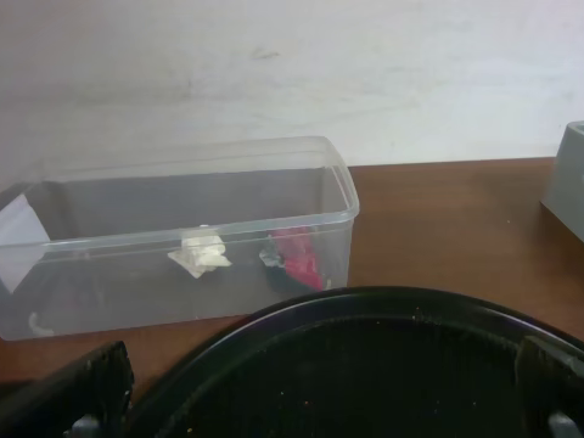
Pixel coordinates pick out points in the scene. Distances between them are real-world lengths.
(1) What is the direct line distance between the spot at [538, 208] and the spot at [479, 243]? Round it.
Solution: 12 cm.
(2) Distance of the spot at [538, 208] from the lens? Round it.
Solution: 47 cm.
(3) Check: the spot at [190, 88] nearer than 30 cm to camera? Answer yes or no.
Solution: No.
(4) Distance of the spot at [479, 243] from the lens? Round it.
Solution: 42 cm.
